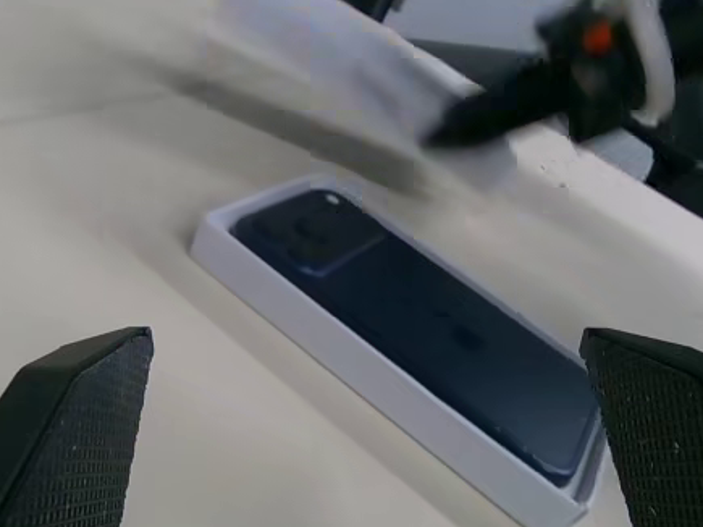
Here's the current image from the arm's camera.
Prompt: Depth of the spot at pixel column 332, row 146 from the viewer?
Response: 39.9 cm

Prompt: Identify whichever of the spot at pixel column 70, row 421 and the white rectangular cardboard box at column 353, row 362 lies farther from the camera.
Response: the white rectangular cardboard box at column 353, row 362

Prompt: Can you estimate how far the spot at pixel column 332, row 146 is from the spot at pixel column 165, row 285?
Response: 19.3 cm

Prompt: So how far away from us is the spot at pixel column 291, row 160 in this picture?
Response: 36.1 cm

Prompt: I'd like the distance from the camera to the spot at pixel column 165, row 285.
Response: 23.4 cm

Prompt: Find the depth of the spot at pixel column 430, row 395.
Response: 21.1 cm

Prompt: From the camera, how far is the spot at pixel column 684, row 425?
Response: 7.6 cm

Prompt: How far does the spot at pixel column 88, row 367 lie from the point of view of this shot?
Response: 7.4 cm

